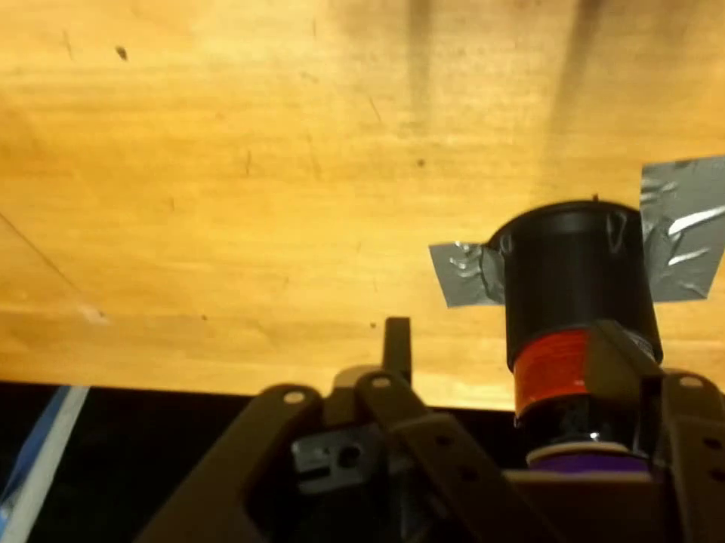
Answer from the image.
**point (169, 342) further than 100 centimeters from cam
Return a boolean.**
False

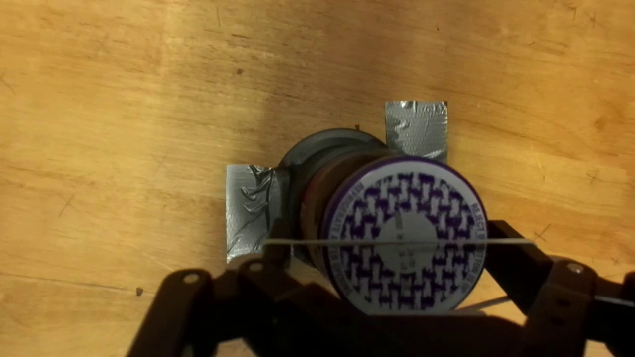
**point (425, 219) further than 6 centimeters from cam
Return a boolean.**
True

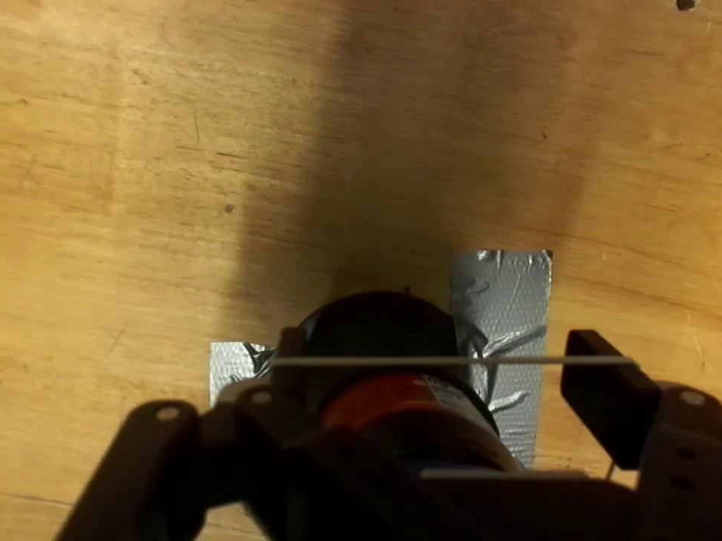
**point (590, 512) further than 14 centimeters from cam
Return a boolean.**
False

